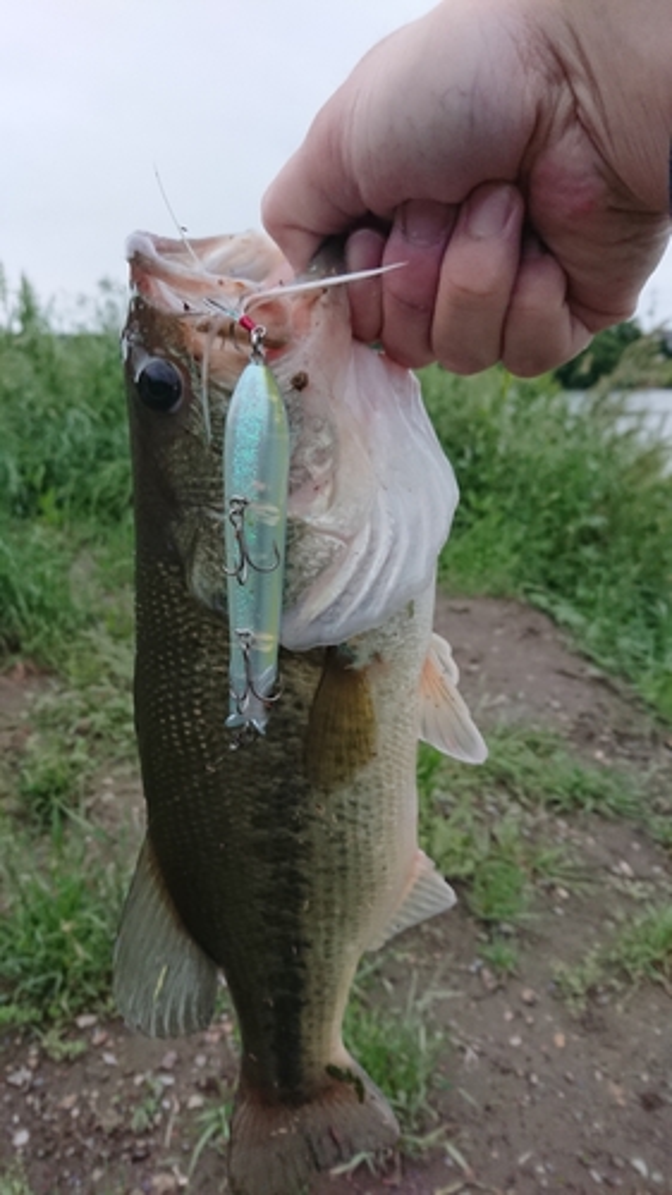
The vector from the fishing lure at [257, 538] to the point at [343, 259] has a length of nine centimetres.
The depth of the fishing lure at [257, 538] is forty-four centimetres.
The distance from the camera to the point at [460, 739] is fifty-five centimetres.
The depth at the point at [343, 259] is forty-eight centimetres.
From the lens, the point at [541, 25] is about forty-five centimetres away.
Relative to the camera, the point at [501, 242] sits at a depth of forty-seven centimetres.
The actual distance between the point at [501, 242] and the point at [541, 25] is close to six centimetres.
